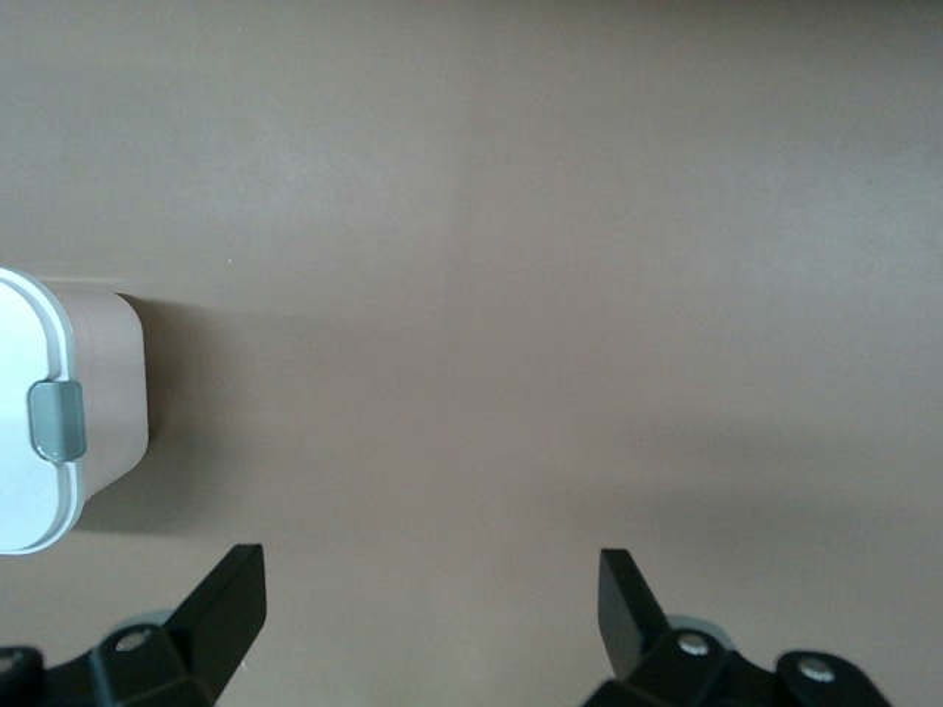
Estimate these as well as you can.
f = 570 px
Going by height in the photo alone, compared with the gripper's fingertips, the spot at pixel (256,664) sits lower.
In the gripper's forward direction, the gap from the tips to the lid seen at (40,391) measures 24.5 centimeters.
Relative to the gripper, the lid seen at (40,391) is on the left.
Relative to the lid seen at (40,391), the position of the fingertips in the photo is lower.
